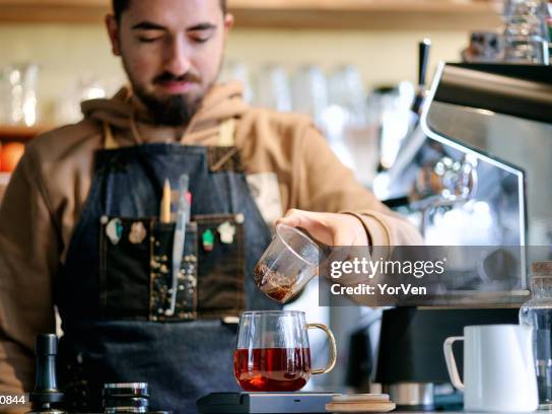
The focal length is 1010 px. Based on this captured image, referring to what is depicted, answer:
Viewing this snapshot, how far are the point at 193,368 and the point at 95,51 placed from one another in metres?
2.17

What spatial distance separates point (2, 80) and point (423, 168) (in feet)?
6.71

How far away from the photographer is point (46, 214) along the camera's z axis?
6.34 feet

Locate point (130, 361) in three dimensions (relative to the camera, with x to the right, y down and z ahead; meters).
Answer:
(-0.26, 0.28, 1.82)

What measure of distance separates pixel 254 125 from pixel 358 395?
1.08 meters

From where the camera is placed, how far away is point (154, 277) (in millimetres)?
1881

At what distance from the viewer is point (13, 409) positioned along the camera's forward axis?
4.10 ft

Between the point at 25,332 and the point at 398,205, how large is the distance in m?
0.76

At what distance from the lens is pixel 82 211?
193cm

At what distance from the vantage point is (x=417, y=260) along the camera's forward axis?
1298mm

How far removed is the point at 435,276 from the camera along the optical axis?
137cm

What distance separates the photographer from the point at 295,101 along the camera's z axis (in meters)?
3.64

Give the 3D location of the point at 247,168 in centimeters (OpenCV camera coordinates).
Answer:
(-6, -8, 202)

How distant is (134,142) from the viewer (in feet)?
6.65

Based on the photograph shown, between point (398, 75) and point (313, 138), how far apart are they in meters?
1.91

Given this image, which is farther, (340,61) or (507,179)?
(340,61)

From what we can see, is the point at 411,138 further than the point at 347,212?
Yes

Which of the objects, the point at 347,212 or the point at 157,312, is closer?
the point at 347,212

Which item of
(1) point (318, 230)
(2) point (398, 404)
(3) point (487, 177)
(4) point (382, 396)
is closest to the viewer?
(4) point (382, 396)

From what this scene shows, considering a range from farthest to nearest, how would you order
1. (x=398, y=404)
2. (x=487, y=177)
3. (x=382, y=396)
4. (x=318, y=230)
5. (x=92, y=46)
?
(x=92, y=46) → (x=487, y=177) → (x=398, y=404) → (x=318, y=230) → (x=382, y=396)

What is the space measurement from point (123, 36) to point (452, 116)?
0.81 m

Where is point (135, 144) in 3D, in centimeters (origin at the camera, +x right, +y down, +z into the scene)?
(-28, -12, 201)

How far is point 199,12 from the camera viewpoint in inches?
75.2
